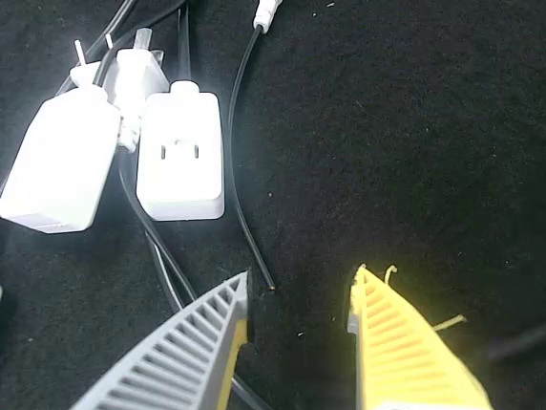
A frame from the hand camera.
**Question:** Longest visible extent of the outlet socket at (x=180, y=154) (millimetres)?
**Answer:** Somewhere around 58 millimetres.

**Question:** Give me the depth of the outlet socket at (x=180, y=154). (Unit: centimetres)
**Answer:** Approximately 16.3 centimetres.

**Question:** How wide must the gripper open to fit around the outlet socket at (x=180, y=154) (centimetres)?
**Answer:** 3.1 centimetres

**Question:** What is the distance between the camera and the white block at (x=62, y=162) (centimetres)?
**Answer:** Approximately 15.3 centimetres.

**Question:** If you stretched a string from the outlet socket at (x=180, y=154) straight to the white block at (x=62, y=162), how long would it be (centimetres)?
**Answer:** ~4.0 centimetres

